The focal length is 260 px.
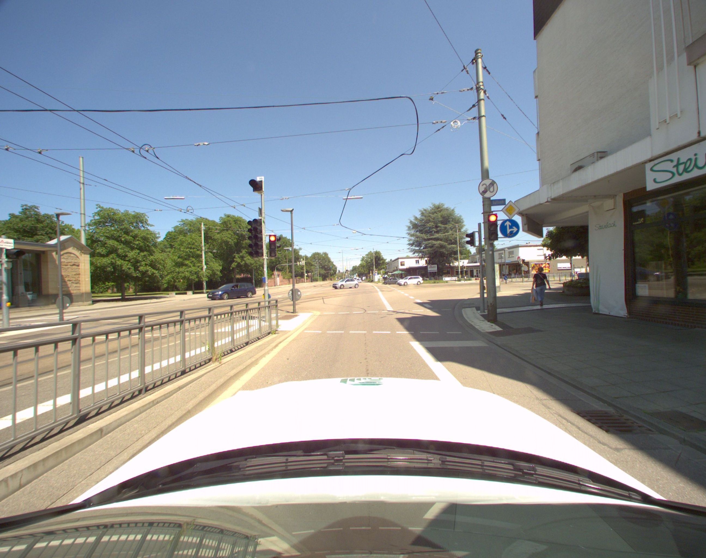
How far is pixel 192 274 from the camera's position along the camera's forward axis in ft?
119

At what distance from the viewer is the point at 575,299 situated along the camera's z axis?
39.0 ft

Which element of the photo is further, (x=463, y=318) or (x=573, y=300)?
(x=573, y=300)

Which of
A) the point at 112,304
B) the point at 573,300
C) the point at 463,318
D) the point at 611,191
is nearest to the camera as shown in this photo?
the point at 611,191

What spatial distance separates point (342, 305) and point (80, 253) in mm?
22374

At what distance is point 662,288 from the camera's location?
254 inches

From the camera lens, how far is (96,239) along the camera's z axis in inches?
990

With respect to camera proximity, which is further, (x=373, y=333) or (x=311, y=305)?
(x=311, y=305)

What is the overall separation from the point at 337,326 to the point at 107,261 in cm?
2663

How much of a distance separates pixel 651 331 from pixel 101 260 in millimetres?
33742

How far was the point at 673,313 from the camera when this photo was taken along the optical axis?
6.01 m

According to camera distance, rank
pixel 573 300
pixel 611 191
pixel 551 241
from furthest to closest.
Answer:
pixel 551 241 > pixel 573 300 > pixel 611 191

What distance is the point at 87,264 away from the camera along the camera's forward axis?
21.5 metres

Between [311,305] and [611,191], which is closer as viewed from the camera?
[611,191]

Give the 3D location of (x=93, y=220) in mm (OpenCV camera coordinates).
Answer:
(-25636, -5486, 25644)

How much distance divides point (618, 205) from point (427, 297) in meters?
11.9

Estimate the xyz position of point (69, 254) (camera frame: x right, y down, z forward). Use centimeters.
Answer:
(-2207, -175, 2024)

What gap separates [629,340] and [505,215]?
4.45m

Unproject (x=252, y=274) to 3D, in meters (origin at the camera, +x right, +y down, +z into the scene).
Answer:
(-23.33, -0.67, 58.37)

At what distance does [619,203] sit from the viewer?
23.3 feet

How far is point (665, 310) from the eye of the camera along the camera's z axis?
20.3 feet

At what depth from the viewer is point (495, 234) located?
315 inches

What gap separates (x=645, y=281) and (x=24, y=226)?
144 feet
